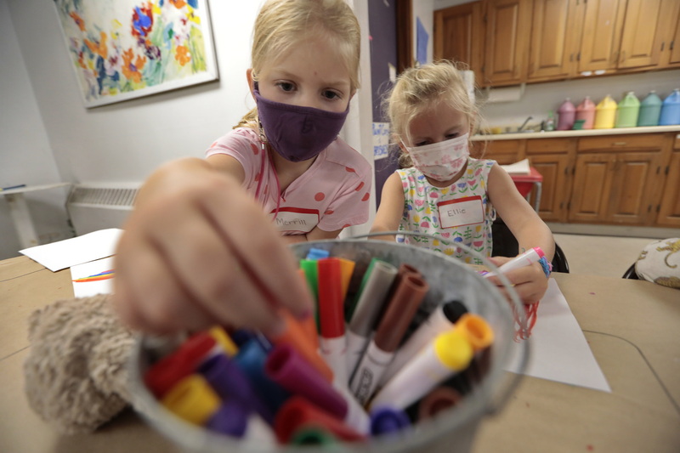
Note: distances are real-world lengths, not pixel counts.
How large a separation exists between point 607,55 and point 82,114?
3.64 metres

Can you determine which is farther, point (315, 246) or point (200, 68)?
point (200, 68)

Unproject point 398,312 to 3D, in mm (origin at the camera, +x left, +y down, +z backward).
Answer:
(-40, 58, -211)

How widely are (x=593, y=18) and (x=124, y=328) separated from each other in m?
3.31

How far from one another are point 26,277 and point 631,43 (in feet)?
11.5

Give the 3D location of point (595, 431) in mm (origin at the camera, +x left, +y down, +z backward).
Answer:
(-213, 171, -259)

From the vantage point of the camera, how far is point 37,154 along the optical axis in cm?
211

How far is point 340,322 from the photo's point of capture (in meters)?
0.23

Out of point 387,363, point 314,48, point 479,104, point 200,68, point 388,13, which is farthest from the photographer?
point 388,13

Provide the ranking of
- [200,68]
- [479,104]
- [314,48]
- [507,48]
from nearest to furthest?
1. [314,48]
2. [479,104]
3. [200,68]
4. [507,48]

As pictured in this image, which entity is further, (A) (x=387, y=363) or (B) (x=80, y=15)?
(B) (x=80, y=15)

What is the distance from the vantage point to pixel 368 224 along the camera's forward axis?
139cm

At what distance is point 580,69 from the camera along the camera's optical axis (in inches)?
95.4

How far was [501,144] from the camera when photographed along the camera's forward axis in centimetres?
254

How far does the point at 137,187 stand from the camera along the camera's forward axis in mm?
1748

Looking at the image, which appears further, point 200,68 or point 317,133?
point 200,68

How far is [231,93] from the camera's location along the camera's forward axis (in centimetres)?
128

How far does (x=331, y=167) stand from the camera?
2.54ft

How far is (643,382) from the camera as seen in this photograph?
1.00 feet

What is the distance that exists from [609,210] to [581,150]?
0.51 metres

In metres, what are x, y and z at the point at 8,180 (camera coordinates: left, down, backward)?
(2.16, -0.30, -2.03)

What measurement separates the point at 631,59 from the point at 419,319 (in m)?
3.17

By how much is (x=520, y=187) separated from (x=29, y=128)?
3.02 meters
